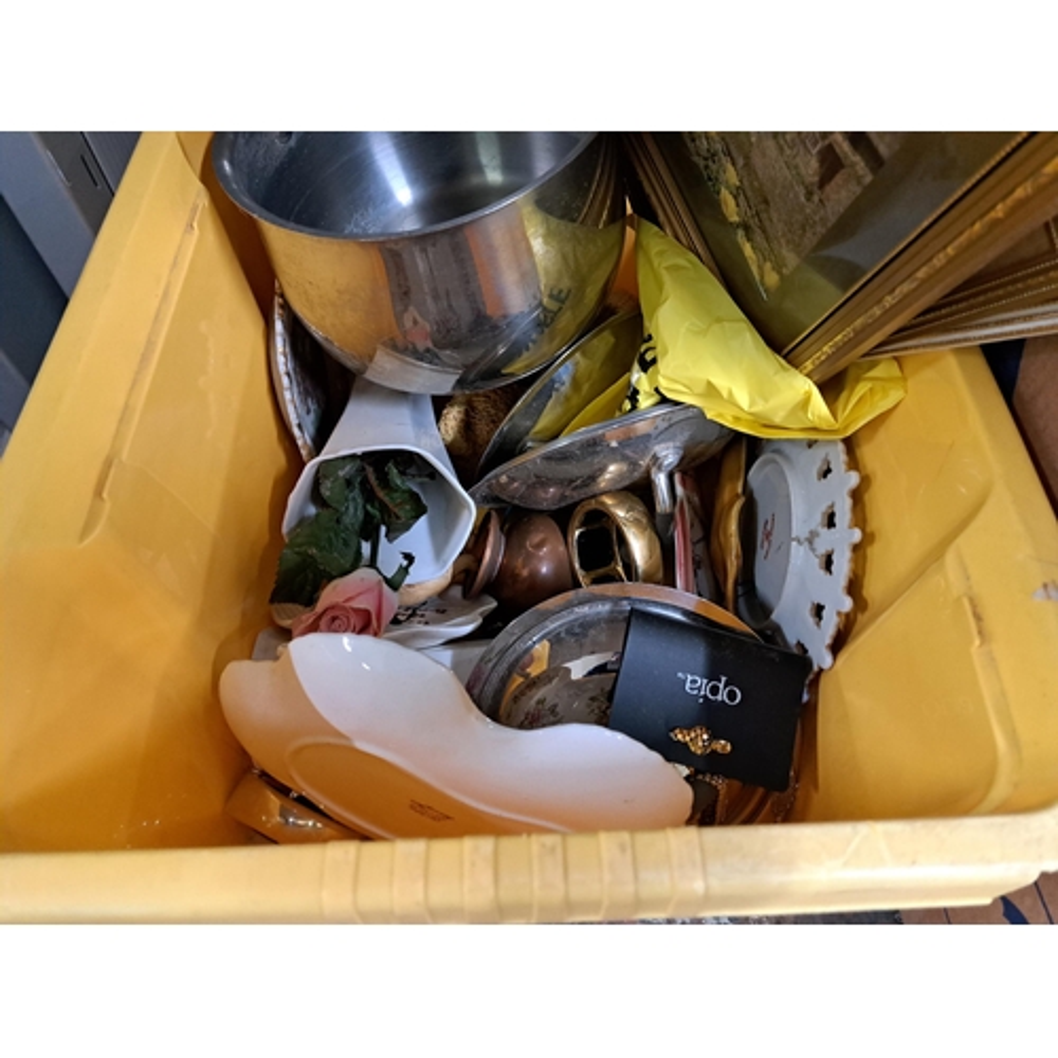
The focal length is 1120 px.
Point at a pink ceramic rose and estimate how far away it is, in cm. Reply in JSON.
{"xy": [352, 606], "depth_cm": 57.6}
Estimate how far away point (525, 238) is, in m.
0.538
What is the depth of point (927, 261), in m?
0.465
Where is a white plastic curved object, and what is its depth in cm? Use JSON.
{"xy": [432, 748], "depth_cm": 53.2}
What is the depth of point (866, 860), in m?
0.411
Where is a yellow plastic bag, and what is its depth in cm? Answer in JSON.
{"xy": [737, 358], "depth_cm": 56.0}
